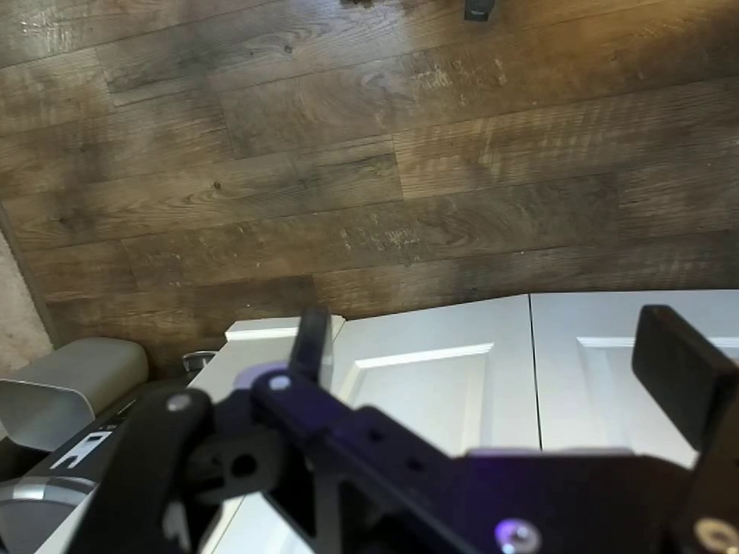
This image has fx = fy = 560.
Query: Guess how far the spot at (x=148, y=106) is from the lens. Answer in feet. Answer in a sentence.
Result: The spot at (x=148, y=106) sits 4.4 ft from the camera.
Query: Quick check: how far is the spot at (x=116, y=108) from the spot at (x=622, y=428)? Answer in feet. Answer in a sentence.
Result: From the spot at (x=116, y=108) to the spot at (x=622, y=428) it is 4.2 ft.
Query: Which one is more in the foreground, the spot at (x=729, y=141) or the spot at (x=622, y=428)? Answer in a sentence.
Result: For the spot at (x=729, y=141) versus the spot at (x=622, y=428), closer to the camera is the spot at (x=622, y=428).
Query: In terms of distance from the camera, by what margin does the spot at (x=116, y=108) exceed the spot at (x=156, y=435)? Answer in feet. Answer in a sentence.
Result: The spot at (x=116, y=108) is more remote from the camera than the spot at (x=156, y=435) by 4.1 ft.
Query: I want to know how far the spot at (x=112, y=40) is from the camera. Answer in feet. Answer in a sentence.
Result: The z-distance from the camera to the spot at (x=112, y=40) is 4.3 ft.
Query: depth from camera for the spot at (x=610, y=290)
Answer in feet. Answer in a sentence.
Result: From where the picture was taken, the spot at (x=610, y=290) is about 4.2 ft away.
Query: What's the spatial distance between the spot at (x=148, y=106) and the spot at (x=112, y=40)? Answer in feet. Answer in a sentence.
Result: A straight line from the spot at (x=148, y=106) to the spot at (x=112, y=40) would be 0.5 ft long.
